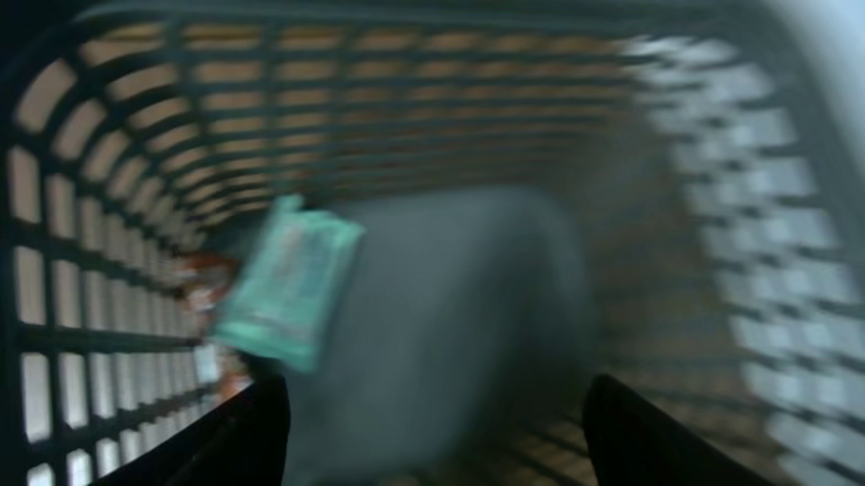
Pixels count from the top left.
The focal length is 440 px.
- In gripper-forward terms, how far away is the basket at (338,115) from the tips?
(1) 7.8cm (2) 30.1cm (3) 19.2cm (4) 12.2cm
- 3
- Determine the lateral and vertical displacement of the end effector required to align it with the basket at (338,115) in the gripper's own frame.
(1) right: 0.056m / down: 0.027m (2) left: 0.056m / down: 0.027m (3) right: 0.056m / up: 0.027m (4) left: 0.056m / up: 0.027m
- 4
